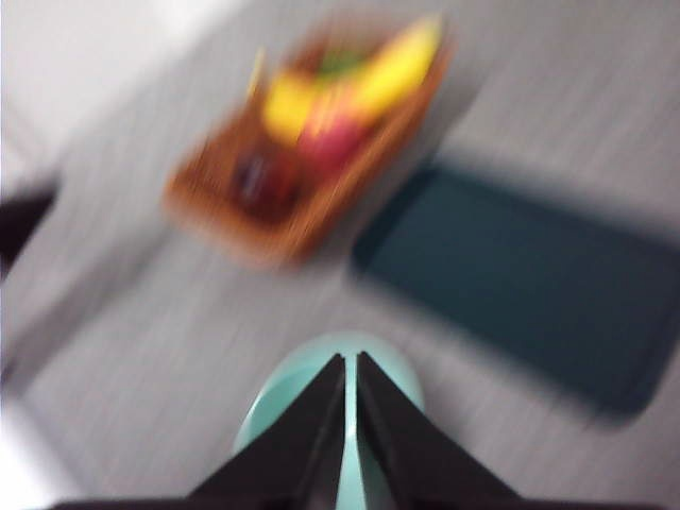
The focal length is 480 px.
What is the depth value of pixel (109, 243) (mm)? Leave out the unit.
566
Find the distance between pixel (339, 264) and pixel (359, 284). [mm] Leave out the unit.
33
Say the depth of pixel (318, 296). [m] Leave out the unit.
0.444
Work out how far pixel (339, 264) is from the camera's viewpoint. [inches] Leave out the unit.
18.2
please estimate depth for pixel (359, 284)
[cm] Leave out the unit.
44.1
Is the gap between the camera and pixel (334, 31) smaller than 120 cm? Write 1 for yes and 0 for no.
1
